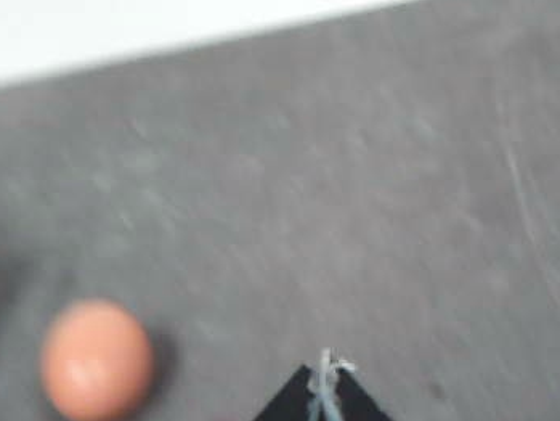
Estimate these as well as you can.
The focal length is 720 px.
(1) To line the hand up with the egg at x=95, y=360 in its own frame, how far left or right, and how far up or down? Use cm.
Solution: Move the gripper 9.5 centimeters to the left and 8.0 centimeters down.
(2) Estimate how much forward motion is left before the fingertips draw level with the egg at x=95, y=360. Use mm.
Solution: Around 143 millimeters forward.
